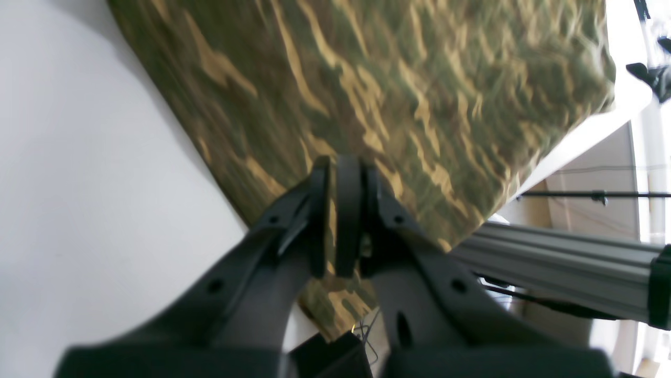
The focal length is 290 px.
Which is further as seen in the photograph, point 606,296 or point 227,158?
point 606,296

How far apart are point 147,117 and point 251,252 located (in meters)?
0.160

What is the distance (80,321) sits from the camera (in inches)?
6.71

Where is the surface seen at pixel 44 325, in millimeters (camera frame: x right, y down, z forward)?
(-174, 78, 163)

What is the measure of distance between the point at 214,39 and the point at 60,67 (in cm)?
8.7

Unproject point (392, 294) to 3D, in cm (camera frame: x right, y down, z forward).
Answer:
(1.5, 3.0, 8.4)

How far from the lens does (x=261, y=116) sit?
0.208 m

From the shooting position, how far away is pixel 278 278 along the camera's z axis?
79mm

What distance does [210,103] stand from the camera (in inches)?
7.60

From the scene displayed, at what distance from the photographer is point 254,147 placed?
20.8 cm

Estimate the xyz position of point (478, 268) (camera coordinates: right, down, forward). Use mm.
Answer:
(210, 116, 434)

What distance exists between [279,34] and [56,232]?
7.25 inches

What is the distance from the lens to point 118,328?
0.179 metres

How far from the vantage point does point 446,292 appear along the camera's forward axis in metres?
0.061

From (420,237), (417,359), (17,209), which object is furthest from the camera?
(17,209)

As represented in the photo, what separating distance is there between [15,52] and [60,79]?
22mm

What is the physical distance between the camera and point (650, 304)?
0.276 metres

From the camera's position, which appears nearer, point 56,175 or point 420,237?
point 420,237

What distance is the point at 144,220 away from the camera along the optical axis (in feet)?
0.596

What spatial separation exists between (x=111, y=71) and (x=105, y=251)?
10.9 centimetres

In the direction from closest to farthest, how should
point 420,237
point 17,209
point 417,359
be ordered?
point 417,359, point 420,237, point 17,209

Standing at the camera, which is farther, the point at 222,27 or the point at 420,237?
the point at 222,27

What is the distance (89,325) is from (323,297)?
0.509ft
